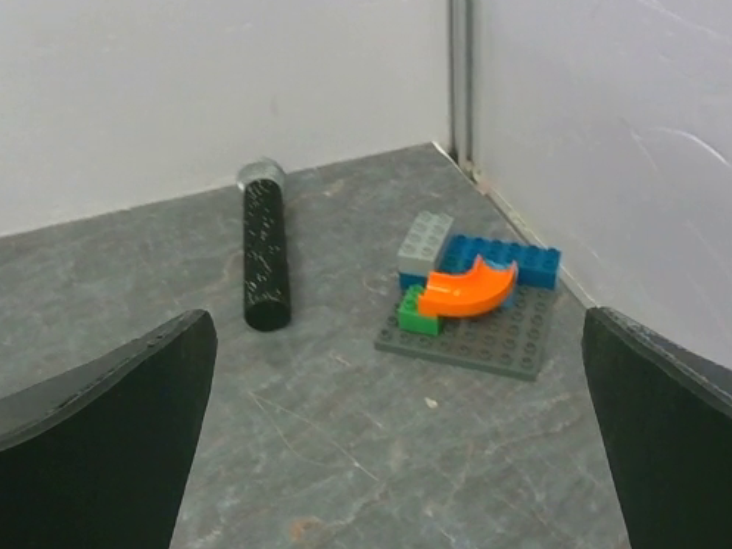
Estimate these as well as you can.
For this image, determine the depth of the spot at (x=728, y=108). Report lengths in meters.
0.364 m or so.
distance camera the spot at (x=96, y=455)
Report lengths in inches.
3.8 in from the camera.
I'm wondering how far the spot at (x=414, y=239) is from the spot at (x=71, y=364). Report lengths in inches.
Estimated: 11.8 in.
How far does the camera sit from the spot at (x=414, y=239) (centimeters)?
About 53.9 cm.
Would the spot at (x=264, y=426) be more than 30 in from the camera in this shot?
no
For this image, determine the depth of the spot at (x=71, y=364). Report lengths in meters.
It's 0.533 m away.
